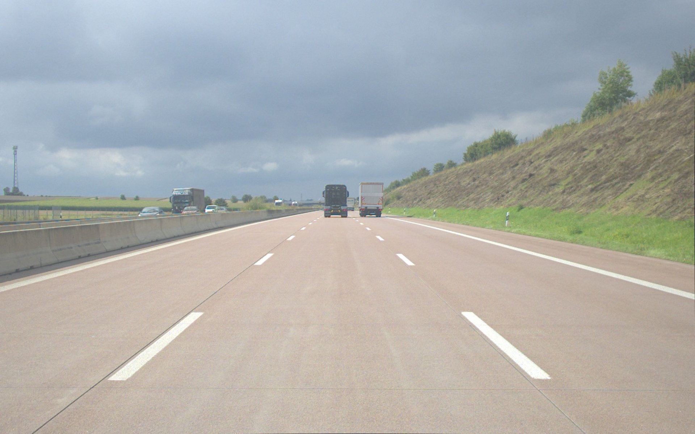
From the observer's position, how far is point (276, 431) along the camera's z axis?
8.13 m

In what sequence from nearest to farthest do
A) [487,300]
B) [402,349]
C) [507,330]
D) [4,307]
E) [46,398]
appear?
[46,398], [402,349], [507,330], [4,307], [487,300]

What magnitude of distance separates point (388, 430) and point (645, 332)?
6.97 meters

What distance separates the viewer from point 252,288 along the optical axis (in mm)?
20688

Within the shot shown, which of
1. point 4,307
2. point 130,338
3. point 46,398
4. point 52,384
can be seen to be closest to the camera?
point 46,398

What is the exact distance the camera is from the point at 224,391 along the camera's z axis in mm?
9705

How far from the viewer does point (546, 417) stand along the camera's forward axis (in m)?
8.72

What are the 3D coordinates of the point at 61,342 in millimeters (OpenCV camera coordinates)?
(-2968, 1353, 12970)

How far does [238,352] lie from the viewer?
12270mm

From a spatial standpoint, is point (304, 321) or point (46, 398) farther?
point (304, 321)

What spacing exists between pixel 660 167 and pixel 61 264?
47.0 metres

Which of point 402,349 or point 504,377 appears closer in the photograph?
point 504,377

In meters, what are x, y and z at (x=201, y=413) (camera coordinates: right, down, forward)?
(-1.01, 1.40, 8.72)

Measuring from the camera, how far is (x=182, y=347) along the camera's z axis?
493 inches

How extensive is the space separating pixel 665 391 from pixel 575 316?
631cm

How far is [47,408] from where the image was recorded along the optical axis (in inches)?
352

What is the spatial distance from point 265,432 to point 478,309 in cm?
917

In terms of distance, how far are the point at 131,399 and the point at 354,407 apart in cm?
172

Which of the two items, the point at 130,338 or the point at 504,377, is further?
the point at 130,338

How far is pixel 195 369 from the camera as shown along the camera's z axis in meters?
11.1

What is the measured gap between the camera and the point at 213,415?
8704 millimetres

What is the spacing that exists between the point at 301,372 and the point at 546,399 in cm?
229

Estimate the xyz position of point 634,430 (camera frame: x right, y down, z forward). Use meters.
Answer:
(1.91, 1.44, 8.23)
